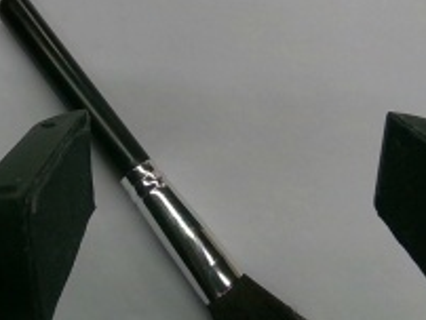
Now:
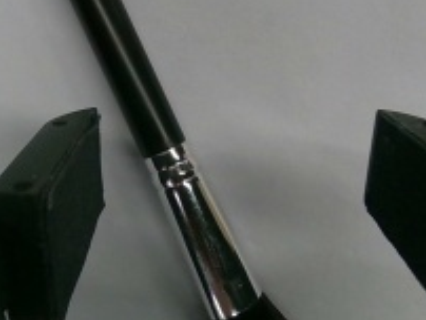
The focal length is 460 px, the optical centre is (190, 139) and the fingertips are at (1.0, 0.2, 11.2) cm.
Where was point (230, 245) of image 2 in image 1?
[206, 236]
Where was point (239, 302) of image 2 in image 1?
[222, 284]
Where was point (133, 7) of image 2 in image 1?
[93, 75]
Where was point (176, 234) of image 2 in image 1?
[160, 238]
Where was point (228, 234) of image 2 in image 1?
[202, 228]
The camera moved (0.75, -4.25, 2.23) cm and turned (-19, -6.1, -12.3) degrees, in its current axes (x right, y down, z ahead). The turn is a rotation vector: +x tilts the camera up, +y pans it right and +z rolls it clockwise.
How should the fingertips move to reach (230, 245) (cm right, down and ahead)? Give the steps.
In image 1: (206, 236)
Lens distortion: small
Without the rotation = (206, 236) rotated by (19, 6.1, 12.3) degrees = (250, 89)
Disparity in y = 89 - 245 = -156 px
Pixels from centre = 89 - 139 = -50 px
Depth = (focal length · move down - pixels from centre · move ahead) / disparity = (460 · (-4.25) - (-50) · 2.23) / (-156) = (-1955 - (-111.5)) / (-156) = -1843.5 / (-156) = 11.8 cm
Right of the camera = (x - centre x) · depth / focal length = (230 - 190) · 11.8 / 460 = 1.0 cm
Down from the camera = (y - centre y) · depth / focal length = (245 - 139) · 11.8 / 460 = 2.7 cm
From the fingertips = (right, down, depth) - fingertips = (1.0, 2.7, 11.8) - (1.0, 0.2, 11.2) = (0.0, 2.5, 0.6) cm
If I closed now, would that point be between the fingertips? no
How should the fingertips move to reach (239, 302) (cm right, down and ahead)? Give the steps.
In image 1: (222, 284)
Lens distortion: small
Without the rotation = (222, 284) rotated by (19, 6.1, 12.3) degrees = (254, 137)
Disparity in y = 137 - 302 = -165 px
Pixels from centre = 137 - 139 = -2 px
Depth = (focal length · move down - pixels from centre · move ahead) / disparity = (460 · (-4.25) - (-2) · 2.23) / (-165) = (-1955 - (-4.46)) / (-165) = -1950.54 / (-165) = 11.8 cm
Right of the camera = (x - centre x) · depth / focal length = (239 - 190) · 11.8 / 460 = 1.3 cm
Down from the camera = (y - centre y) · depth / focal length = (302 - 139) · 11.8 / 460 = 4.2 cm
From the fingertips = (right, down, depth) - fingertips = (1.3, 4.2, 11.8) - (1.0, 0.2, 11.2) = (0.3, 4.0, 0.6) cm
If I closed now, would that point be between the fingertips? no
